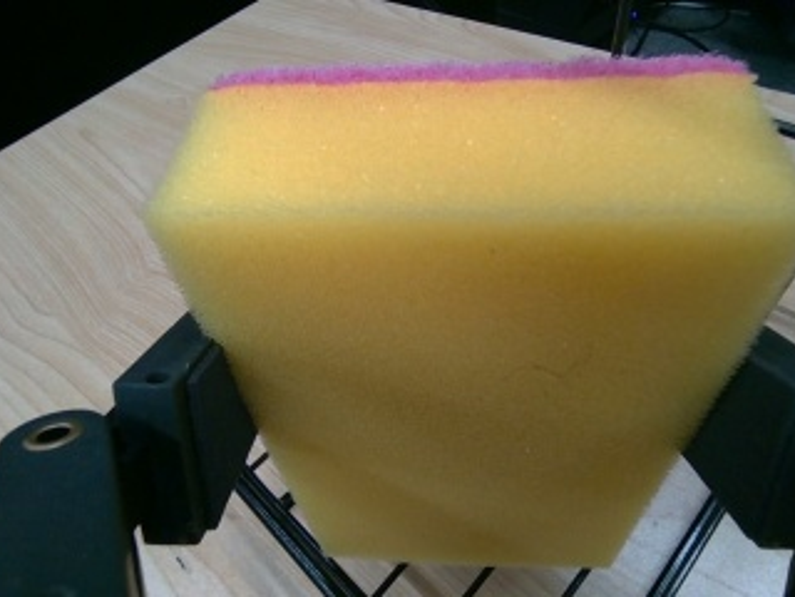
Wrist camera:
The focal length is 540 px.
For this image, determine the depth of the sponge.
5.6 cm or so.
What's the sponge's width?
Something like 5.9 cm.
